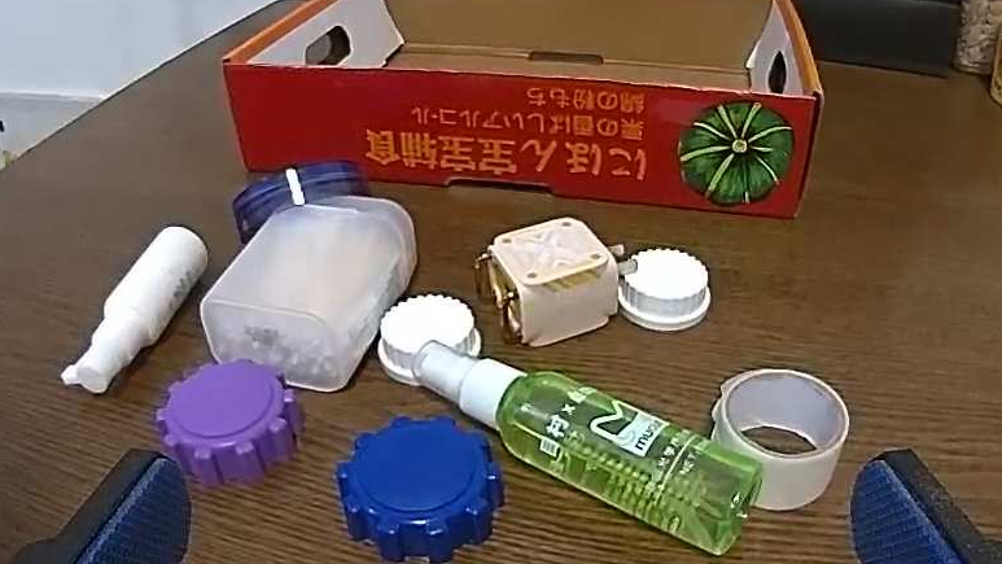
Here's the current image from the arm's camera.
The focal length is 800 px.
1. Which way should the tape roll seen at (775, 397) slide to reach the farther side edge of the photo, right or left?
left
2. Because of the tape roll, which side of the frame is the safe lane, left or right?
left
